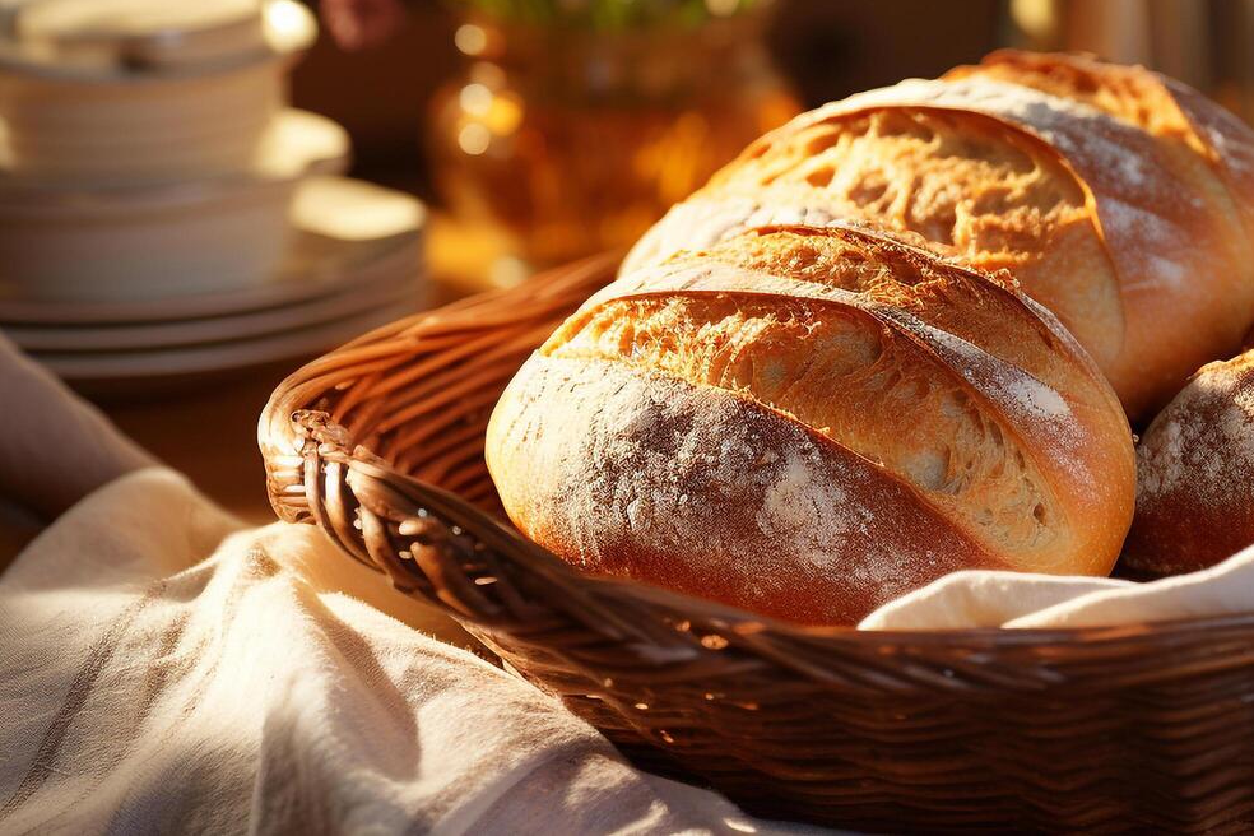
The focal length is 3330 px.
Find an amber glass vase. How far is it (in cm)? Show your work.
Location: (591, 130)
Opposite edges: (435, 187), (775, 69)
Size in pixels = √((775 - 435)² + (187 - 69)²) = 360 px
True size ≈ 12.3 cm
Depth = focal length × true size / size in pixels = 3330 × 12.3 / 360 = 113.8 cm
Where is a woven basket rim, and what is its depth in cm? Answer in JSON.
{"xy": [1245, 618], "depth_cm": 75.0}
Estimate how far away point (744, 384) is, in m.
0.812
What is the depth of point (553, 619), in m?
0.759
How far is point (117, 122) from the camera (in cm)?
104.3
